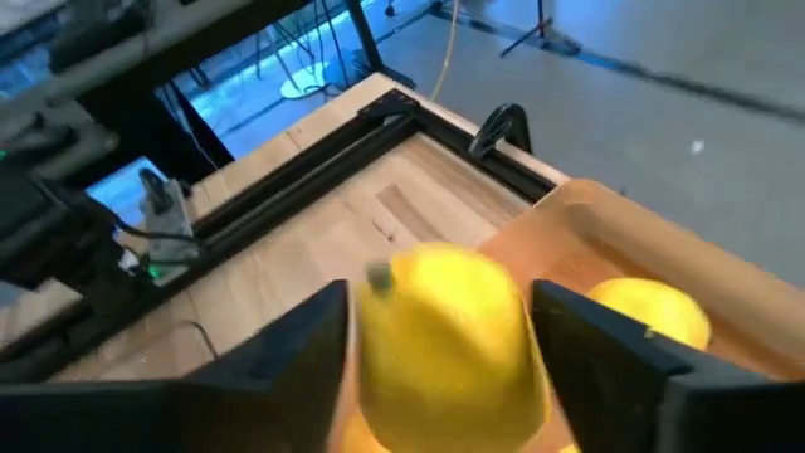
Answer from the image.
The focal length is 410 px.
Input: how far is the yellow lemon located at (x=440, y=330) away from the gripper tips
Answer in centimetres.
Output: 2
